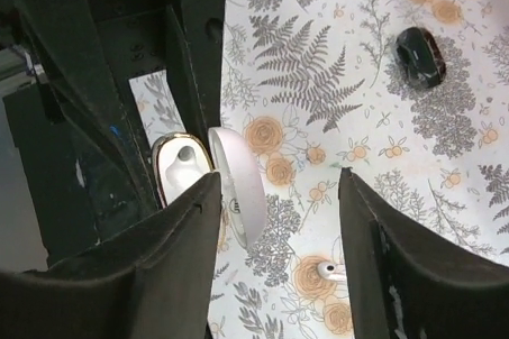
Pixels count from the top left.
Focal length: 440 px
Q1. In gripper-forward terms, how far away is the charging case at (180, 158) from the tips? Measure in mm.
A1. 27mm

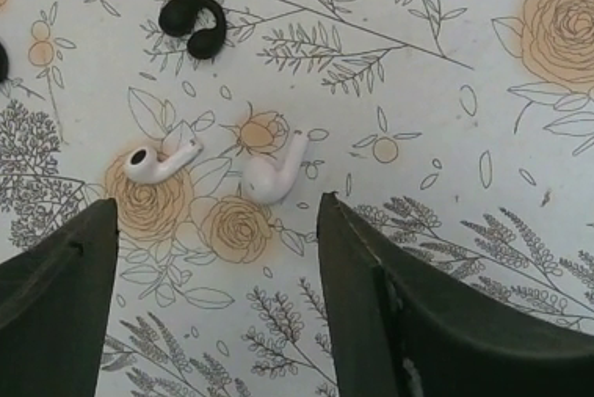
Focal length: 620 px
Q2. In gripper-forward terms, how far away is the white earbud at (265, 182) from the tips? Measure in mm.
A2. 52mm

